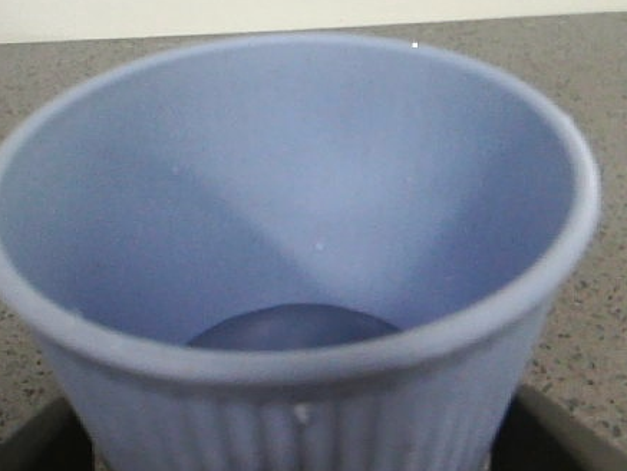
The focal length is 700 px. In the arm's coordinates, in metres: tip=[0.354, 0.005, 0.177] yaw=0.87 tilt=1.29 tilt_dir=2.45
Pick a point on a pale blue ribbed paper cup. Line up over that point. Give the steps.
Pale blue ribbed paper cup: at (388, 180)
Spot straight below the gripper: below the image
Gap right in the image ≈ 0.017 m
Gap up in the image ≈ 0.025 m
Image right, in the arm's axes = (cos(yaw), sin(yaw)) = (cos(0.87), sin(0.87)) = (0.645, 0.764)
Image up, in the arm's axes = (-sin(yaw), cos(yaw)) = (-0.764, 0.645)
Move = gap right × image right + gap up × image up = 0.017 × (0.645, 0.764) + 0.025 × (-0.764, 0.645) = (-0.008, 0.029) m
New position = tip + move = (0.354, 0.005) + (-0.008, 0.029) = (0.346, 0.034) m
Distance to move = √((-0.008)² + 0.029²) = 0.030 m
Lined up before the move (within 0.02 m)? 0.030 ≥ 0.02, so no
